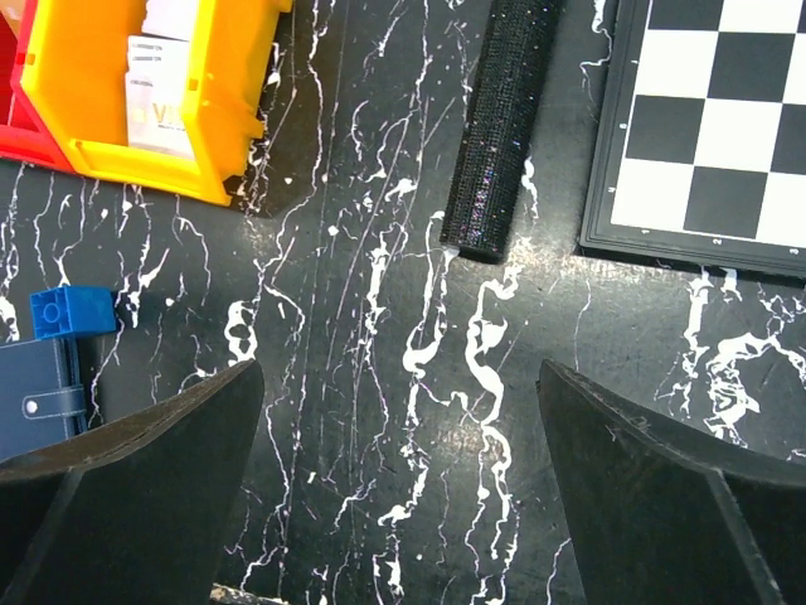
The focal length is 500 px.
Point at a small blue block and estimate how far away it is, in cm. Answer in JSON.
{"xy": [68, 311], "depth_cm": 33.1}
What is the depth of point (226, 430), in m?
0.121
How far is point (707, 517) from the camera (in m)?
0.068
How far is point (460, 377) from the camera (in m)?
0.310
